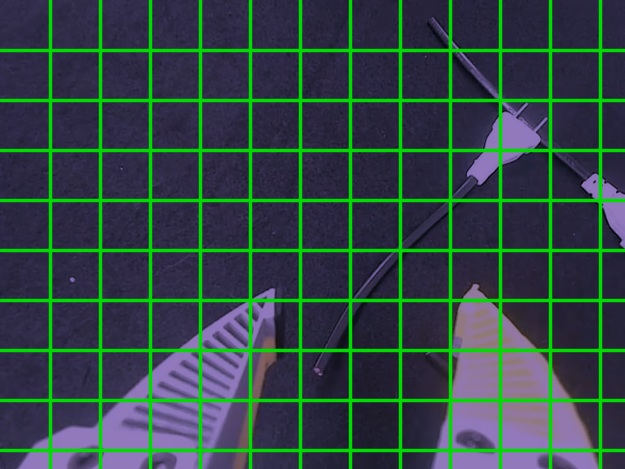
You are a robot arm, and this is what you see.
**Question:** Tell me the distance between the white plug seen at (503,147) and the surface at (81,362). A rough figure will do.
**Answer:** 0.22 m

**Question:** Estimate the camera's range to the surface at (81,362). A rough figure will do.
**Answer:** 0.18 m

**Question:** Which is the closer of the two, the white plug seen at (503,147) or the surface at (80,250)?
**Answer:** the surface at (80,250)

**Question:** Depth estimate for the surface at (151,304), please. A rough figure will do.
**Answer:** 0.19 m

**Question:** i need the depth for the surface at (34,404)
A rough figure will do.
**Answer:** 0.17 m

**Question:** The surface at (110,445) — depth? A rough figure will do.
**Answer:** 0.07 m

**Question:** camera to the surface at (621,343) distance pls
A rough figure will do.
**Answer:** 0.20 m

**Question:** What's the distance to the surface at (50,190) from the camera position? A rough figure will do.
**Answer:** 0.20 m

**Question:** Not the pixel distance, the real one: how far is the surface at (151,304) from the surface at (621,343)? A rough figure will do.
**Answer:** 0.21 m

